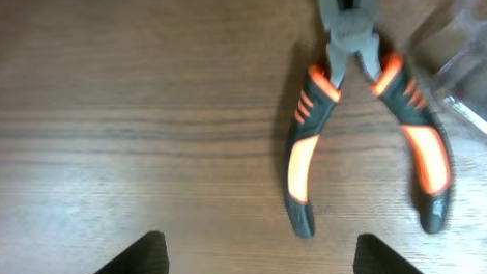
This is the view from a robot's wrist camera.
the orange strip at pixel (306, 145) left or right of hand ... right
viewer distance to the orange strip at pixel (306, 145) ... 157 mm
